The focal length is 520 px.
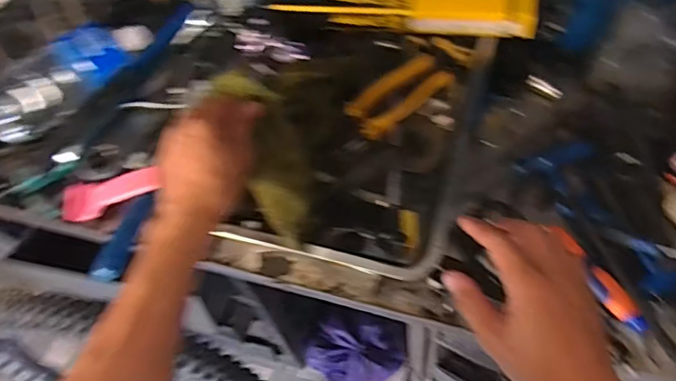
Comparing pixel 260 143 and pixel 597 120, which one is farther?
pixel 597 120

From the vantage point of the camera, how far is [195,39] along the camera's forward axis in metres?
0.757

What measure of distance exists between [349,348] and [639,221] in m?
0.842

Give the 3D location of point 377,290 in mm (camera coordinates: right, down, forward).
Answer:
(50, 118, 640)

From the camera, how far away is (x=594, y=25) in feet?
2.157

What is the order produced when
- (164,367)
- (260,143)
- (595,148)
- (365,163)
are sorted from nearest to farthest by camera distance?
(164,367) → (260,143) → (365,163) → (595,148)

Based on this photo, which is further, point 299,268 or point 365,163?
point 299,268

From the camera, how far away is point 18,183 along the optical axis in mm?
744

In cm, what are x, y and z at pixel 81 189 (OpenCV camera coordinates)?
(-31.5, -0.5, 71.1)

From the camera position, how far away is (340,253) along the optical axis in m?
0.572

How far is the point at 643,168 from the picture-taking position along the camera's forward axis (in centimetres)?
62.6

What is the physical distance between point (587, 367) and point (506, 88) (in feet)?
1.538

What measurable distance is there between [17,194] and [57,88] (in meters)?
0.142

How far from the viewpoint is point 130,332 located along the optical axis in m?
0.425

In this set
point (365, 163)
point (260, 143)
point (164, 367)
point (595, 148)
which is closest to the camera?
point (164, 367)

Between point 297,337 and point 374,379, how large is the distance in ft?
0.733

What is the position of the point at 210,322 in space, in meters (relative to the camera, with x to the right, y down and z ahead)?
(-0.189, 0.200, 0.867)

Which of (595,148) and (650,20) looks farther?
(595,148)

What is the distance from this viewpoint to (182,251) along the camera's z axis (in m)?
0.460

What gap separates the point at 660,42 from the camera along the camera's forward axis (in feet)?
1.875

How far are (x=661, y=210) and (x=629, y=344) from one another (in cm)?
16.9

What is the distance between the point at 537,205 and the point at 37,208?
65.0 centimetres

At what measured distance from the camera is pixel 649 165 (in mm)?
624
